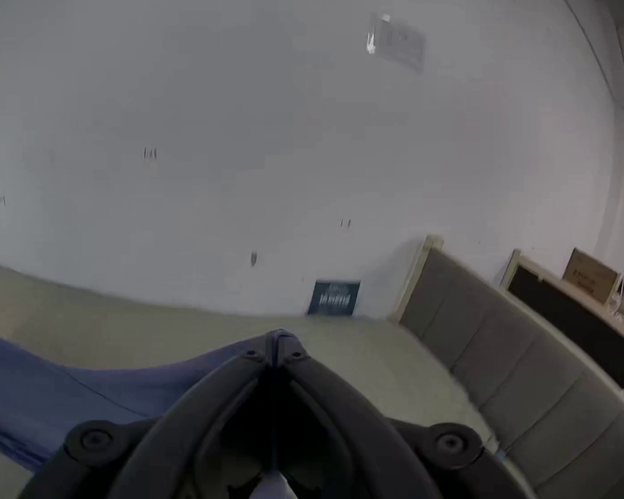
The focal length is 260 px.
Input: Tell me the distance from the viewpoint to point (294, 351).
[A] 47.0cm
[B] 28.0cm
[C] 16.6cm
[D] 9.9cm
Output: D
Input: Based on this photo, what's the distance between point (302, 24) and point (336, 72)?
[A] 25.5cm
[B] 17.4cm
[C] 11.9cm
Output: B
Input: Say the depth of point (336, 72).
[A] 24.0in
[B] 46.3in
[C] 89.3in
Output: A
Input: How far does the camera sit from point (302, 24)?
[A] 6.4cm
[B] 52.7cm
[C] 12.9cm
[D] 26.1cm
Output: B
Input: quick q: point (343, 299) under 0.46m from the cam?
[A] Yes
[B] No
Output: B
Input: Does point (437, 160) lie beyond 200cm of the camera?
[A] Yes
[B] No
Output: B
